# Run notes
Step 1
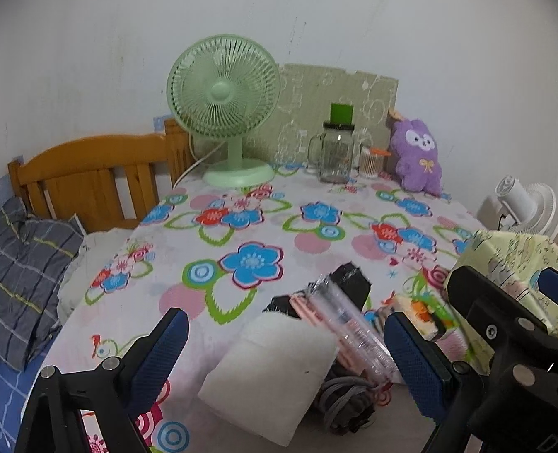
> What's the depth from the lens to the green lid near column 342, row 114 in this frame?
51.6 centimeters
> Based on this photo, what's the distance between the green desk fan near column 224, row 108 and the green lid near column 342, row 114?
25.7 centimeters
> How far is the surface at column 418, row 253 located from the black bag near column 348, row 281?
18.5 centimeters
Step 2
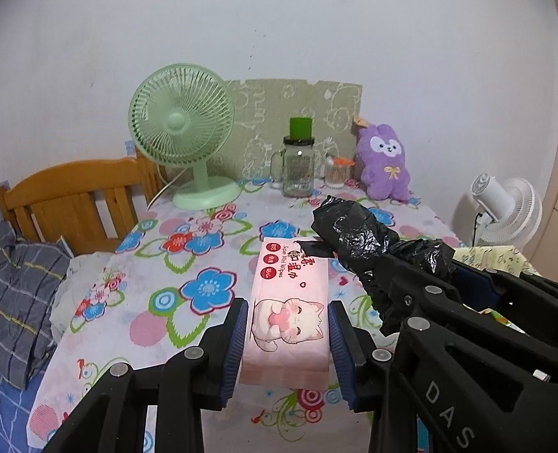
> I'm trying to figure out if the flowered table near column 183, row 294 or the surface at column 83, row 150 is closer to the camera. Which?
the flowered table near column 183, row 294
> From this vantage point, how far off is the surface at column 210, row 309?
31.7 centimeters
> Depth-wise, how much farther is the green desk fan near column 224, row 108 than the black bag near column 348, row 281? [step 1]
18.7 centimeters
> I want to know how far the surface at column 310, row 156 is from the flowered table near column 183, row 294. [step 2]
40.4 centimeters
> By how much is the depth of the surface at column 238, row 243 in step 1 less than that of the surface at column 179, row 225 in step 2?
13.9 centimeters
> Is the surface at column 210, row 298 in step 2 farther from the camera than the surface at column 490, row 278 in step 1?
yes
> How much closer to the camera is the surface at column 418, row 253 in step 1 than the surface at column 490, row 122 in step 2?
27.0 centimeters
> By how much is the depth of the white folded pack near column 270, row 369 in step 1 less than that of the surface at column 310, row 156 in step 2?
41.9 centimeters
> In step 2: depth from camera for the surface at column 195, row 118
42.8 centimeters
